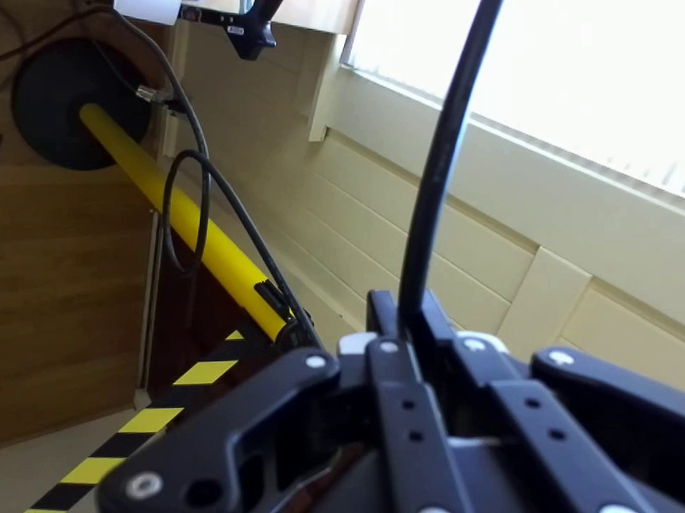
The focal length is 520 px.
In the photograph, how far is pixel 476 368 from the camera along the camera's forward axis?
12.0cm

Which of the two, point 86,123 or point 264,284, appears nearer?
point 264,284

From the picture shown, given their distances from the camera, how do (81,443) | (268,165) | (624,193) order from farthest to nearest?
(81,443)
(268,165)
(624,193)

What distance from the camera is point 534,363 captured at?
12.8cm

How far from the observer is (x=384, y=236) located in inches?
36.03

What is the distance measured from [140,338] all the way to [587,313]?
5.633 feet

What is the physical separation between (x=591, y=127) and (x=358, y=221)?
0.422 m

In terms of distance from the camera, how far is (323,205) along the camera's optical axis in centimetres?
103.6

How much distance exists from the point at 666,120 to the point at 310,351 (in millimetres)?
619

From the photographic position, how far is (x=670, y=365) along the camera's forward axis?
60.9cm

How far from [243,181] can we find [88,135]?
53.0 cm

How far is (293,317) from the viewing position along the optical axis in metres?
0.769

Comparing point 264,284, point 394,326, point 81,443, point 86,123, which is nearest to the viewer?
point 394,326

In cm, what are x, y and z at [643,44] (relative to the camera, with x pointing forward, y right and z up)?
(60.6, 33.4, 23.6)

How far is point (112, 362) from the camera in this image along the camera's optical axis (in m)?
1.946

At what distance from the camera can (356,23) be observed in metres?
0.910

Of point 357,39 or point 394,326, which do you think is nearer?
point 394,326

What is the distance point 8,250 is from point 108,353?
1.934 feet

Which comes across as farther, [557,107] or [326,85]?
[326,85]

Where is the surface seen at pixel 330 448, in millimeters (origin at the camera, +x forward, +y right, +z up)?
(123, -3, -45)

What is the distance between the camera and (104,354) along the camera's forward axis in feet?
6.231

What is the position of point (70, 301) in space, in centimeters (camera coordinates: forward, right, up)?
(168.8, -90.2, -15.1)

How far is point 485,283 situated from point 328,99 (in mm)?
454
